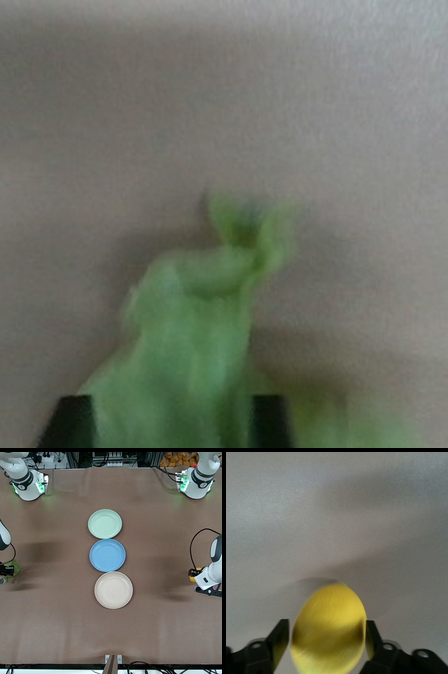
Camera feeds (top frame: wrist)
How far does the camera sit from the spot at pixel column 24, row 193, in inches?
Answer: About 6.6 inches
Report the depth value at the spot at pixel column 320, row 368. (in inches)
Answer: About 7.1 inches
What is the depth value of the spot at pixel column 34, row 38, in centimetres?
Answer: About 15.9 centimetres
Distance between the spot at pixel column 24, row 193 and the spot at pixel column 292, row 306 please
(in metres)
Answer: About 0.066 metres
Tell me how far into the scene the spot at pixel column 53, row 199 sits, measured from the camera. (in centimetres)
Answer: About 16.8 centimetres
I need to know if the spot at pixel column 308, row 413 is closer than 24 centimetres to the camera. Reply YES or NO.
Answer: YES
